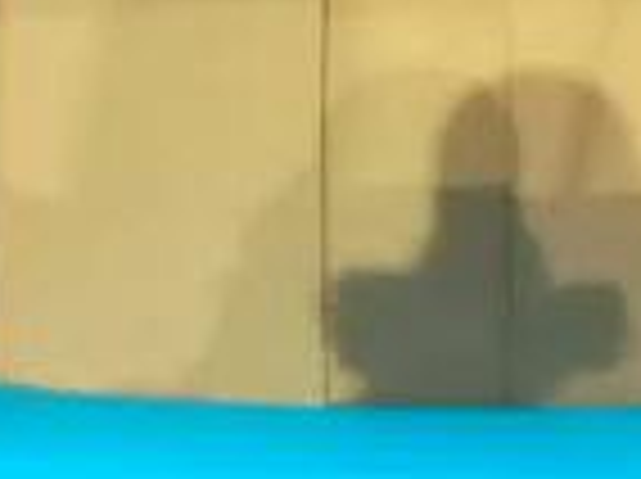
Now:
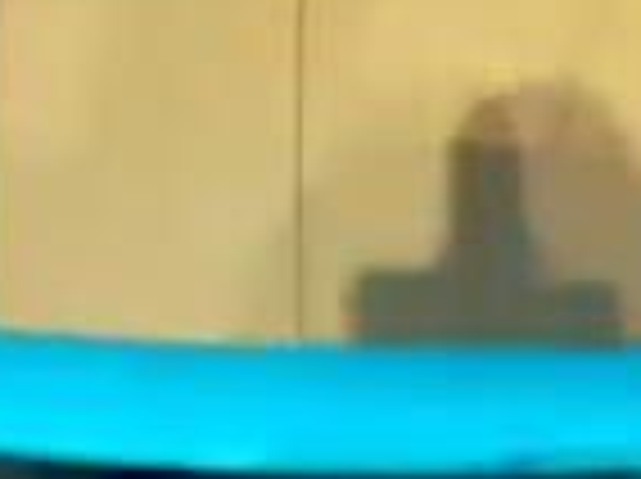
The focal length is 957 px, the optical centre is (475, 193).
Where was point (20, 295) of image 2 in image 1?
[21, 347]
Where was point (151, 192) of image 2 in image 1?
[160, 236]
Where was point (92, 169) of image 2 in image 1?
[97, 211]
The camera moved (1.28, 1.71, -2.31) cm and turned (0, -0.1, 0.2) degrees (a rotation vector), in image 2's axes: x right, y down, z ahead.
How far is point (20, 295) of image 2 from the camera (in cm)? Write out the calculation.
Match in image 1: (21, 347)
Lens distortion: too large to triangulate
Estimated depth ≈ 36.2 cm
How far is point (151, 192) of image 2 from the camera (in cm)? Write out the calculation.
Match in image 1: (160, 236)
Lens distortion: too large to triangulate
Estimated depth ≈ 36.2 cm
